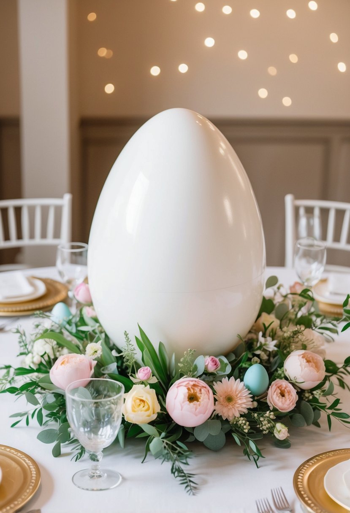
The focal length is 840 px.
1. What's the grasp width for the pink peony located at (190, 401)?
0.07 metres
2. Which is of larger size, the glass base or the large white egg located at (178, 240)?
the large white egg
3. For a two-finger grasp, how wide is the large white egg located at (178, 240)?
0.28 metres
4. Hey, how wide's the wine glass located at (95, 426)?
0.07 metres
